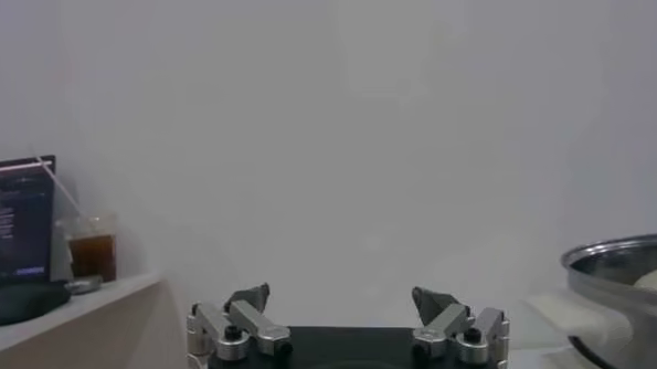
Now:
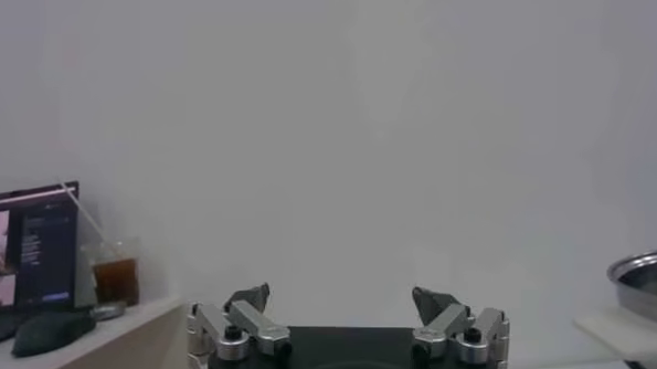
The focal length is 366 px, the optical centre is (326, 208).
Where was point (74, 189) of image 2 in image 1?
[50, 163]
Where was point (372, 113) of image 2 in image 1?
[354, 98]
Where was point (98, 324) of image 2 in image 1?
[72, 297]
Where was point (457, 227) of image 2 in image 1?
[432, 213]
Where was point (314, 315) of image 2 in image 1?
[289, 295]
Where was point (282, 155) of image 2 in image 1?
[263, 136]
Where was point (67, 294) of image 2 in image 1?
[43, 269]
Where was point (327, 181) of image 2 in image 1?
[307, 164]
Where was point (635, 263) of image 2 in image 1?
[587, 251]
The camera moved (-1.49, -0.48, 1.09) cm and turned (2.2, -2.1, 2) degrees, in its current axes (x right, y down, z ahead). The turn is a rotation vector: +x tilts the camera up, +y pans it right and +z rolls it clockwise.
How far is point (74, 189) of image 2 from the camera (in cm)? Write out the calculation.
Same point in image 1: (50, 163)
Lens distortion: small
With the camera's turn undone = (50, 163) rotated by (-2.2, 2.1, -2) degrees = (70, 187)
Shift in x = 70 - 74 = -4 px, too small to triangulate
Estimated depth ≈ 72.5 cm
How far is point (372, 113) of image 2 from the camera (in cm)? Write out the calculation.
Same point in image 1: (354, 98)
Lens distortion: small
With the camera's turn undone = (354, 98) rotated by (-2.2, 2.1, -2) degrees = (364, 112)
Shift in x = 364 - 372 = -8 px, too small to triangulate
Estimated depth ≈ 66.7 cm
